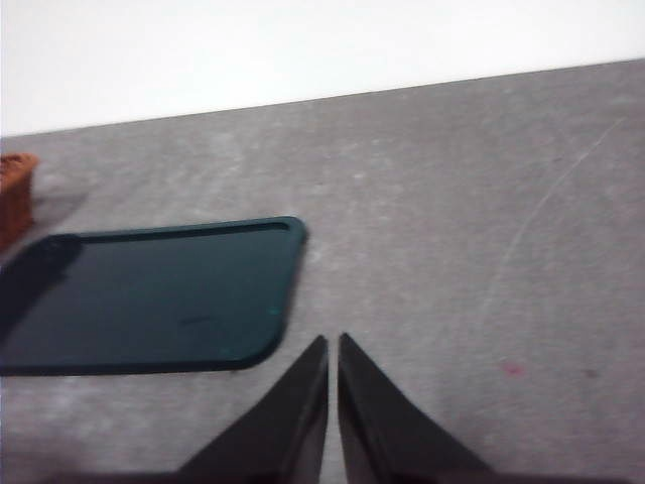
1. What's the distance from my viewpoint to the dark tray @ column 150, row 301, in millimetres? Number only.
341
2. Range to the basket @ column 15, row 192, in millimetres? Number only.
443
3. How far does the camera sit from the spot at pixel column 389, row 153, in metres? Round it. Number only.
0.50
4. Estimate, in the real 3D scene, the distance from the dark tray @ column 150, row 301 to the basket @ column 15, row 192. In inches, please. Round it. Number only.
9
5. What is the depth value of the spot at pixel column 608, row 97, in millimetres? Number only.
529
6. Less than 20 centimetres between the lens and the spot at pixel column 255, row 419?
Yes
